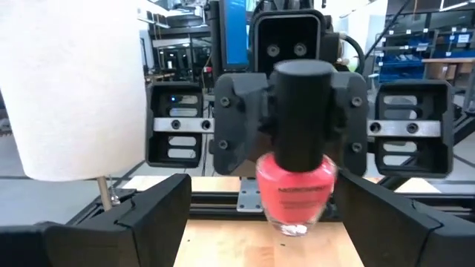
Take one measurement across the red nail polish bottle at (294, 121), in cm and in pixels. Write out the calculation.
Physical size ≈ 6.6 cm
Opposite edges: (291, 60), (300, 235)
Apparent size = √((300 - 291)² + (235 - 60)²) = 175 px
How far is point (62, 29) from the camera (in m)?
0.24
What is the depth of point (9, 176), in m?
2.55
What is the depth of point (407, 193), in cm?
47.4
